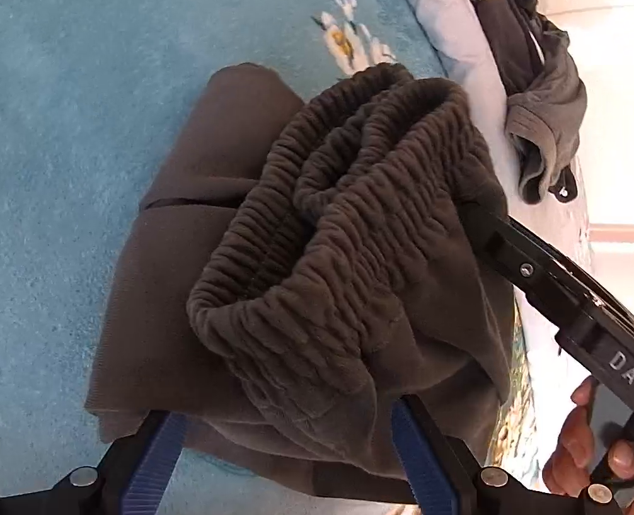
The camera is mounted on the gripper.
<question>Depth of the sweatpants located at column 317, row 256 from the viewer?</question>
<answer>Approximately 103 millimetres.</answer>
<question>From where this photo was taken, how far away is the spot at pixel column 311, row 418?</question>
<answer>Approximately 108 millimetres.</answer>
<question>How far does the spot at pixel column 498, row 138 lie from the point of view of this shot?</question>
<answer>Approximately 416 millimetres.</answer>
<question>depth of the spot at pixel column 407, row 422</question>
<answer>Approximately 96 millimetres.</answer>
<question>Which is farther from the spot the photo was taken from, the spot at pixel column 264, row 5 or the spot at pixel column 188, row 449?</question>
<answer>The spot at pixel column 264, row 5.</answer>
<question>What distance separates the spot at pixel column 520, row 368 from the camera?</question>
<answer>Approximately 565 millimetres.</answer>
<question>Is the spot at pixel column 104, row 80 more than 300 millimetres from where the picture was taken?</question>
<answer>No.</answer>
